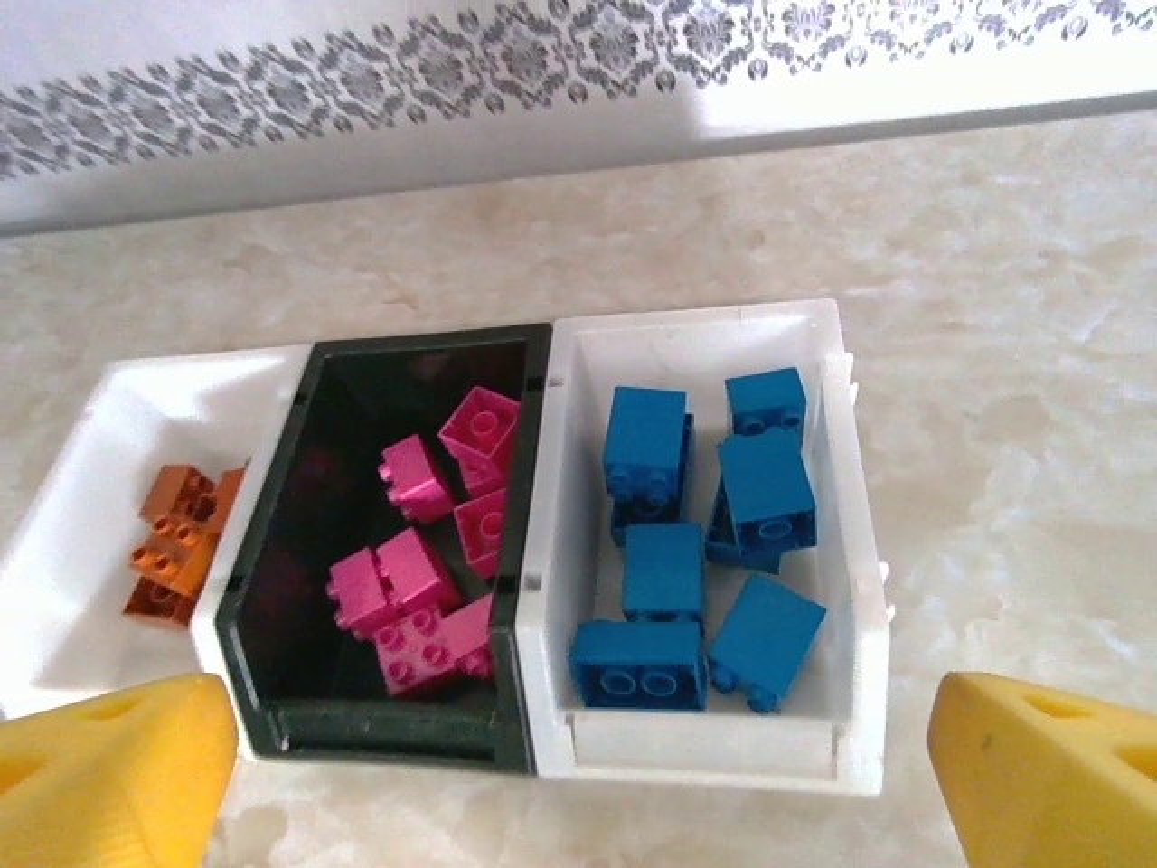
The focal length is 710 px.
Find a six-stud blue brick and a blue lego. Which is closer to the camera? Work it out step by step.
Six-stud blue brick: at (769, 398), depth ≈ 30.3 cm
Blue lego: at (761, 646), depth ≈ 26.6 cm
Comparison: 26.6 < 30.3
Closer: blue lego
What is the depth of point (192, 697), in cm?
8.5
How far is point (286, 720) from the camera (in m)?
0.277
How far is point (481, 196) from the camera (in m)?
0.508
